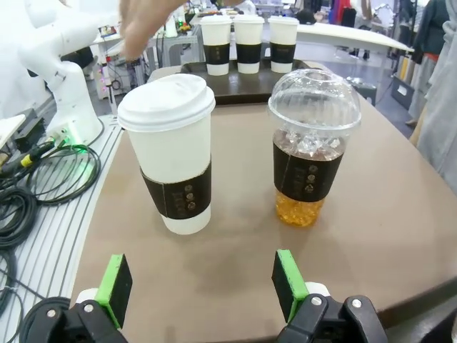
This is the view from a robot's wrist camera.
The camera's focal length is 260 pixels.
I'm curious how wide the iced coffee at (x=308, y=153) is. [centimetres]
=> 7.4 centimetres
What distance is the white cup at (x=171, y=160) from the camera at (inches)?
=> 8.8 inches
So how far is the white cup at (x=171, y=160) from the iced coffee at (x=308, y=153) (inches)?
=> 4.8 inches
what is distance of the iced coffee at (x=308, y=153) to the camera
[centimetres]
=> 22.7 centimetres
